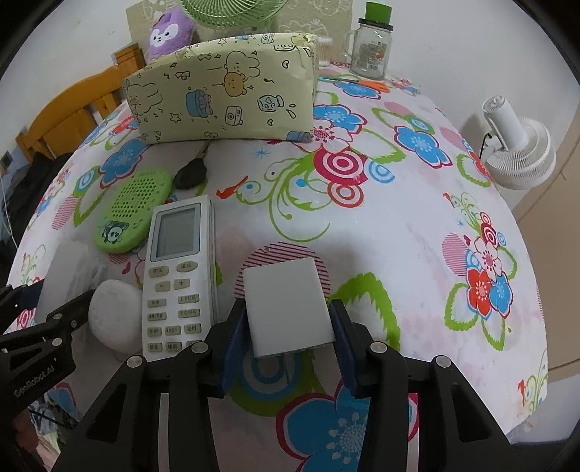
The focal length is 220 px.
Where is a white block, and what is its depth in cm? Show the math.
Position in the image: (286, 307)
Edge pixels: (247, 314), (325, 300)
Size in pixels = √((325 − 247)² + (314 − 300)²) = 79 px
Real size ≈ 3.8 cm
Depth = focal length × real size / size in pixels = 220 × 3.8 / 79 = 10.6 cm
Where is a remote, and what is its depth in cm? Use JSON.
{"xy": [178, 275], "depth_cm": 11.5}
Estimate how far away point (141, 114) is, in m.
0.174
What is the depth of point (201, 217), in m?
0.136
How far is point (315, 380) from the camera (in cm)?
10.6
